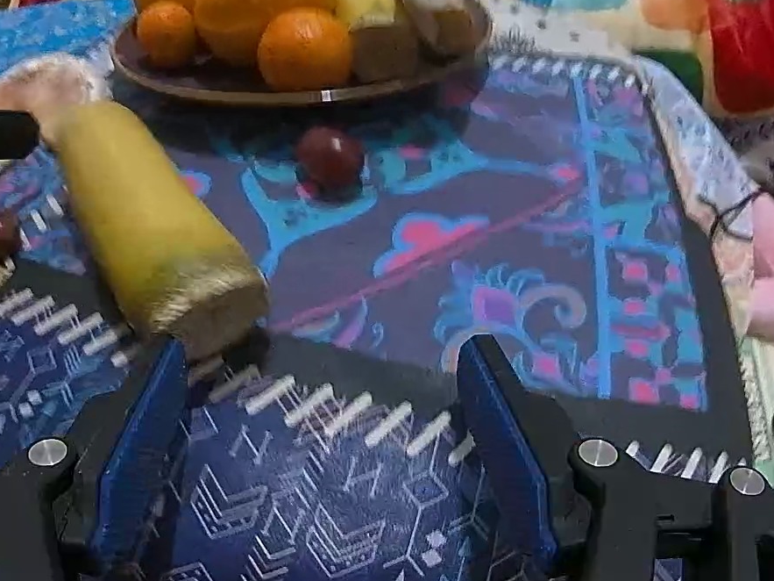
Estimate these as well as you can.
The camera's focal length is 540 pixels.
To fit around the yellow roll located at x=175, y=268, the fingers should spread 32 millimetres.
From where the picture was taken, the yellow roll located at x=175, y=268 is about 123 millimetres away.
